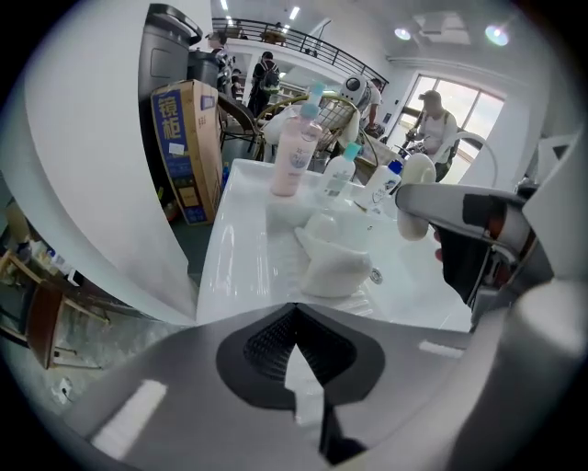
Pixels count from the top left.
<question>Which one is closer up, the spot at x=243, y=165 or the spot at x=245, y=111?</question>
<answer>The spot at x=243, y=165.</answer>
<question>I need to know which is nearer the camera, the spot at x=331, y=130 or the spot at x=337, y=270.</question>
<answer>The spot at x=337, y=270.</answer>
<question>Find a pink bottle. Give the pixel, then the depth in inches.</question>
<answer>x=295, y=152, 8.0 in</answer>
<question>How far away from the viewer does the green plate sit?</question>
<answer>No green plate in this image.</answer>
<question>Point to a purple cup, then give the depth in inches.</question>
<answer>Not visible.</answer>
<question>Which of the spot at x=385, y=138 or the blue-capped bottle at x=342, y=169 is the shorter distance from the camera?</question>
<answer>The blue-capped bottle at x=342, y=169.</answer>
